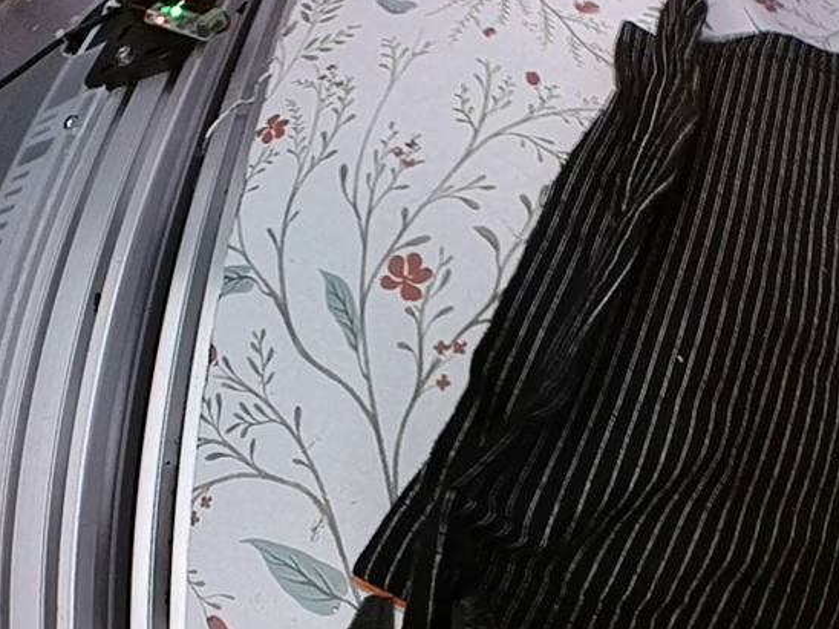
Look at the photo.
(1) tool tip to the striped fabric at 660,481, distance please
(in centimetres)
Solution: My estimate: 7 cm.
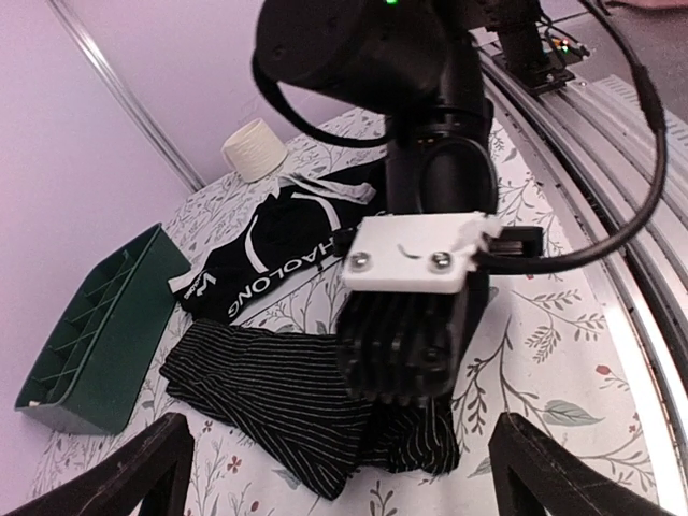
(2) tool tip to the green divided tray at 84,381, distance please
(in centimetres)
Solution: My estimate: 34 cm.
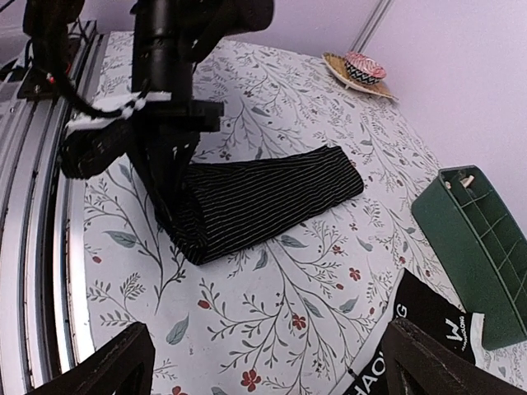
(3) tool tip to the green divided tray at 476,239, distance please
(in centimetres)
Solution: My estimate: 36 cm.
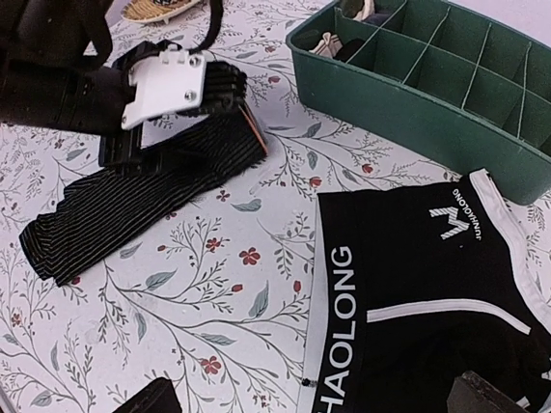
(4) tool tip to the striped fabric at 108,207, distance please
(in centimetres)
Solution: My estimate: 29 cm.
